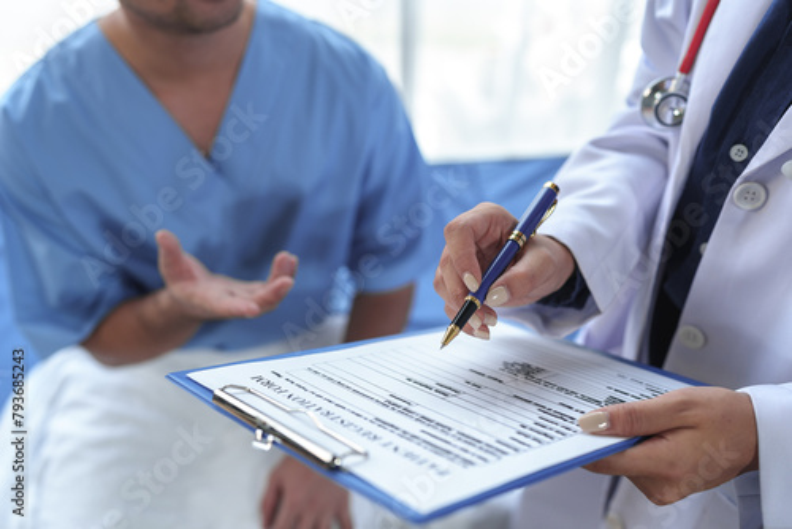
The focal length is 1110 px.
Operator: Between the metal clipboard clip near column 282, row 431 and the blue scrub sleeve near column 392, row 198, how far is it?
1. 64.8 cm
2. 127.2 cm
3. 90.8 cm
Robot: 1
Operator: Between pixel column 56, row 54 and the paper form near column 445, row 406, how far is it?
1. 126.9 cm
2. 66.5 cm
Robot: 2
Operator: Between the clipboard near column 358, row 453 and the blue pen near column 506, row 257, how far is it?
1. 33.7 cm
2. 20.2 cm
3. 56.5 cm
4. 94.6 cm
Robot: 2
Operator: Between pixel column 116, row 175 and pixel column 129, row 385, how far is it?
1. 22.9 cm
2. 46.6 cm
Robot: 1
Operator: What's the camera depth reading for the blue pen?
1. 163.1 cm
2. 77.6 cm
3. 36.9 cm
4. 342.7 cm
Robot: 2
Operator: I want to know how far the paper form is from the camera.
1. 34.8 cm
2. 71.5 cm
Robot: 2
Operator: Which is more close to camera, the clipboard near column 358, row 453 or the blue scrub sleeve near column 392, row 198?
1. the clipboard
2. the blue scrub sleeve
Robot: 1
Operator: Who's closer to the camera, the metal clipboard clip near column 282, row 431 or pixel column 129, row 385?
1. pixel column 129, row 385
2. the metal clipboard clip near column 282, row 431
Robot: 2
